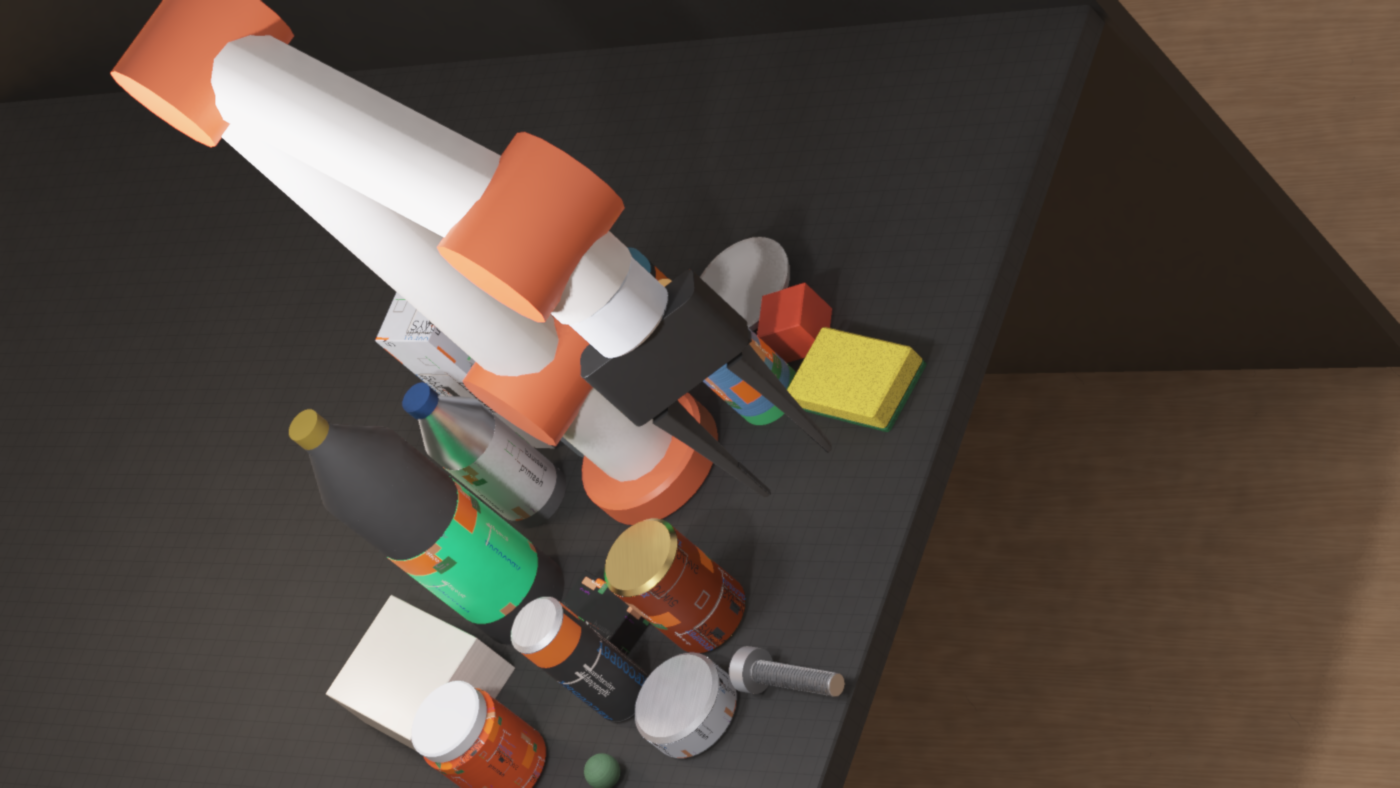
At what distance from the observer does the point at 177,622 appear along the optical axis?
3.785 metres

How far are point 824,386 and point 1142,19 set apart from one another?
1.134 m

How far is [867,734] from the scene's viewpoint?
13.319ft

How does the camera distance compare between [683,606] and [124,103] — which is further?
[124,103]

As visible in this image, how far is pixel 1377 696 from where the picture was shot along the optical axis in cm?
370.9

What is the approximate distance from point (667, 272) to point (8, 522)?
818mm

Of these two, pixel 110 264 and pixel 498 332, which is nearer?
pixel 498 332

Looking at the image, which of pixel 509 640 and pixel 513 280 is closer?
pixel 513 280

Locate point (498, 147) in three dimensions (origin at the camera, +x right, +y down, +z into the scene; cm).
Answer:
(-19.7, -24.1, 388.0)

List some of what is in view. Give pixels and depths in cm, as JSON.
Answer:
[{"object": "jar", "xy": [476, 739], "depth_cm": 332.8}, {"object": "bottle", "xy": [487, 456], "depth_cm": 348.6}]

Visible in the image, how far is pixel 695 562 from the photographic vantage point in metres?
3.294

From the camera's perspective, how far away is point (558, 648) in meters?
3.277

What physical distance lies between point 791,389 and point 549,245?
0.562 metres

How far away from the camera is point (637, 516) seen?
3.459 m

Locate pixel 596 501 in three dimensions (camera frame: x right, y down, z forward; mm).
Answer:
(-91, 94, 3476)

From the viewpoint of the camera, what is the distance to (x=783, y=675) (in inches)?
127.61

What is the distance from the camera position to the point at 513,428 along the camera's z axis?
3.588 metres

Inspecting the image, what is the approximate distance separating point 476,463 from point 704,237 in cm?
32.0
